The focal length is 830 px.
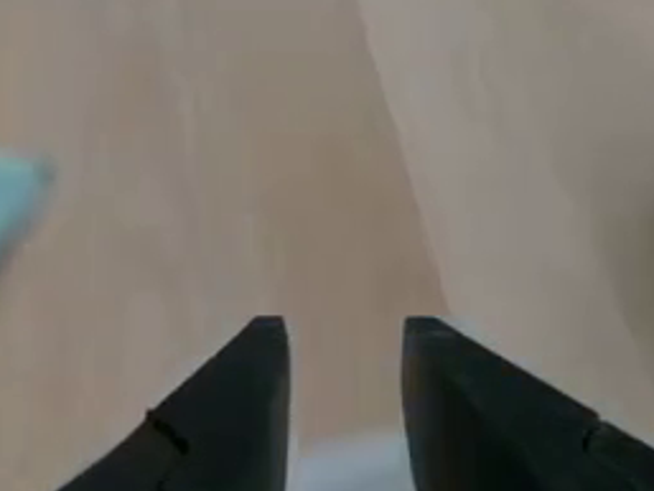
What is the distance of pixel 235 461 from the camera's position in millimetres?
67

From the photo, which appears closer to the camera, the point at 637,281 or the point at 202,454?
the point at 202,454

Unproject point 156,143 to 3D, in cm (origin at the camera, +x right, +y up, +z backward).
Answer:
(-5.7, 3.4, -27.1)

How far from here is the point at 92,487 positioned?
0.205 feet

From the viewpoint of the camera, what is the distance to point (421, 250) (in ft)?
0.808

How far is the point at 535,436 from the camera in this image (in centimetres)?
7.4

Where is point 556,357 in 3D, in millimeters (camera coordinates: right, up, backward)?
(60, -30, -227)

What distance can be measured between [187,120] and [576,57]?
0.450 feet

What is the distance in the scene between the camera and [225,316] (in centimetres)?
23.3

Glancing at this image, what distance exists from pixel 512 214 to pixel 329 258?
2.25 inches

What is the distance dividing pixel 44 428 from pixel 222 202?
8.6 centimetres

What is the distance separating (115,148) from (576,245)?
5.81 inches

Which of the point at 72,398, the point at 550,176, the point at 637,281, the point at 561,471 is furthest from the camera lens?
the point at 550,176

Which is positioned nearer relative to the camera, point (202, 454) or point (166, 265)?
point (202, 454)

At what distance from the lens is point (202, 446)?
6.9 cm

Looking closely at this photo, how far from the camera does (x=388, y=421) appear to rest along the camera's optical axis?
217mm

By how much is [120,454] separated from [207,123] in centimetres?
21.7

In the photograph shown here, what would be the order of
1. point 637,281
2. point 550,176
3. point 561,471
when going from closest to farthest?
1. point 561,471
2. point 637,281
3. point 550,176

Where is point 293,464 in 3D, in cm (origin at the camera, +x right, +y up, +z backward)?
(-0.9, -5.5, -20.9)

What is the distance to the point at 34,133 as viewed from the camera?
0.275 meters

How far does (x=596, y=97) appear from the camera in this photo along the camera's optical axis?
28.2cm

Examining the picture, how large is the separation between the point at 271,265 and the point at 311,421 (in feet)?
0.162
